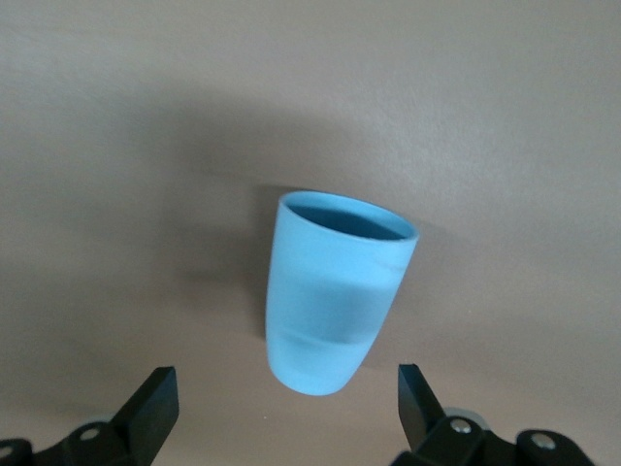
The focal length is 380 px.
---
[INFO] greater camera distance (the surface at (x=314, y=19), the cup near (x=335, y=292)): surface at (x=314, y=19)
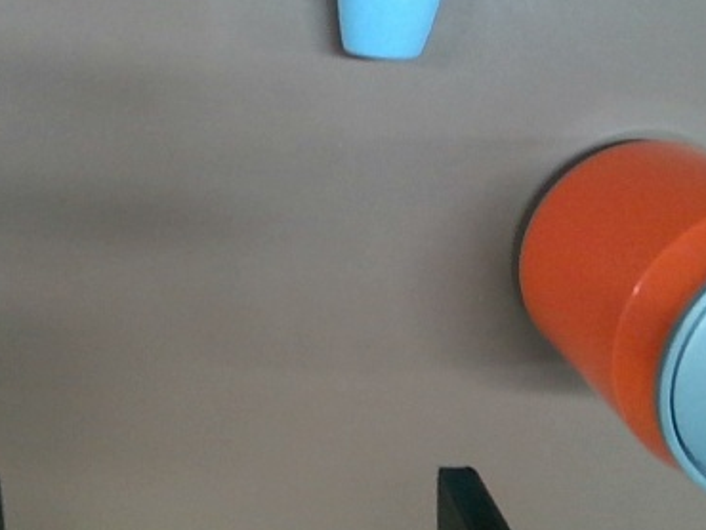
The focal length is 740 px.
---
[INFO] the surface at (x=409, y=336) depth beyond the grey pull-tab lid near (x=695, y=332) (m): 0.209
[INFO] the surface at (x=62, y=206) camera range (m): 0.542
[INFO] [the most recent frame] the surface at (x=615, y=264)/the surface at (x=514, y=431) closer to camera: surface at (x=615, y=264)
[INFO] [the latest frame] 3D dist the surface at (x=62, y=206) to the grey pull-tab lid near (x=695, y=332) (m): 0.427
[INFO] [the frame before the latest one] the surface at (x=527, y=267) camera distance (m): 0.249
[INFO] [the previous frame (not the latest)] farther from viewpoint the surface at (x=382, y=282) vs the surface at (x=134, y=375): surface at (x=134, y=375)
